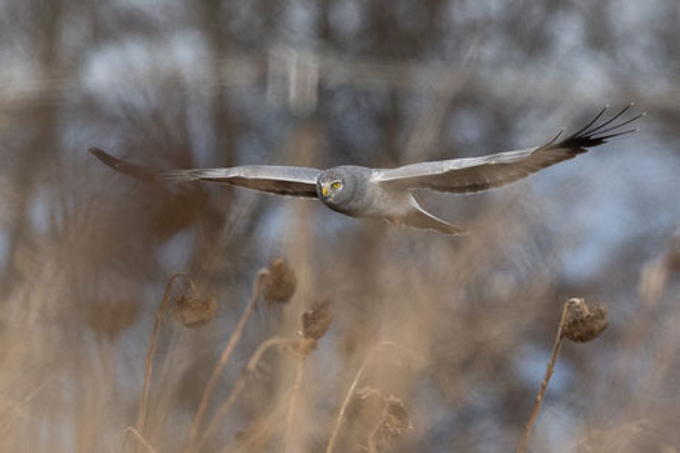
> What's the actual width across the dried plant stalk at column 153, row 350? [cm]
1.1 centimeters
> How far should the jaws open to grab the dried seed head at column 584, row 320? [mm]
92 millimeters
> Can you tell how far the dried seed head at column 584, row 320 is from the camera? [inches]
86.5 inches
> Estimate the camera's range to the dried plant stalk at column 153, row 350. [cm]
223.6 centimeters
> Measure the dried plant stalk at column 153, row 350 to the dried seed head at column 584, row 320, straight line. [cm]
77.9 centimeters
